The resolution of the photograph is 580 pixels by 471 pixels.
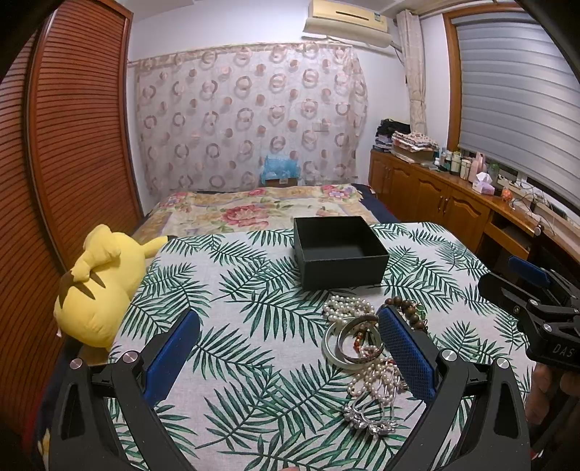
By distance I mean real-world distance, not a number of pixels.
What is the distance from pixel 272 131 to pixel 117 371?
219.6cm

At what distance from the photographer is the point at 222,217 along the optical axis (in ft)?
3.937

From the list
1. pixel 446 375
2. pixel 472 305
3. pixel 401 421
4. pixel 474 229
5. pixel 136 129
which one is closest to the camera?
pixel 446 375

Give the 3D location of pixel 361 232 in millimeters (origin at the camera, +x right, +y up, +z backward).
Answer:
(132, 26, -396)

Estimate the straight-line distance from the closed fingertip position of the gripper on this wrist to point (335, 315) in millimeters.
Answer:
157

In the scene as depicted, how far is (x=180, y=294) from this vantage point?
0.311m

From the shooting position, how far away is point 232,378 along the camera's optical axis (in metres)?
0.207

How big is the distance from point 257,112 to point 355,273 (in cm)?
201.0

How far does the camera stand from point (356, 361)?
21.1 cm

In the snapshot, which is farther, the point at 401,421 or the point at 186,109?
the point at 186,109

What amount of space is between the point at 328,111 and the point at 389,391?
2237mm

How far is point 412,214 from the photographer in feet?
5.355

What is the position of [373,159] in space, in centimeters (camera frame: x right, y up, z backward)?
(88.5, 92.0, -211.8)

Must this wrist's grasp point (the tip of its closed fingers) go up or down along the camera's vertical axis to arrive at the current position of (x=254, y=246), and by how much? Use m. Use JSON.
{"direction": "up", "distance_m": 0.035}

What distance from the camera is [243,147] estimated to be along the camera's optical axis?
6.387 feet

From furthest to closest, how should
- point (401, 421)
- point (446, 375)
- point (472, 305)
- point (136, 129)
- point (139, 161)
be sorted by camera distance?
point (139, 161) > point (136, 129) > point (472, 305) > point (401, 421) > point (446, 375)

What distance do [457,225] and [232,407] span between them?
1539mm

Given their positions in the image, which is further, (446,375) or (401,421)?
(401,421)

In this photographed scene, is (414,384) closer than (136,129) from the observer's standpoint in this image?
Yes

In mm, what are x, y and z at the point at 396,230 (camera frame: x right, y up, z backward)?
(245, 38, -472)

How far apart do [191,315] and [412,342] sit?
100mm

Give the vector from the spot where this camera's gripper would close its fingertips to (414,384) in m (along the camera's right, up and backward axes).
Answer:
(0.048, -0.018, 0.067)

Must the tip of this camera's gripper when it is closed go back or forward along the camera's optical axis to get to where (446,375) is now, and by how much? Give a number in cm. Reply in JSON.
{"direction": "back", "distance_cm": 7.9}

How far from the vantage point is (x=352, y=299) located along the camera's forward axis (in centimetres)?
29.8

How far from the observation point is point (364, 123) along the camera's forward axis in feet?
6.393

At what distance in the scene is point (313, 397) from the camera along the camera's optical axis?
19.1cm

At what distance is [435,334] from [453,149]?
198.1 cm
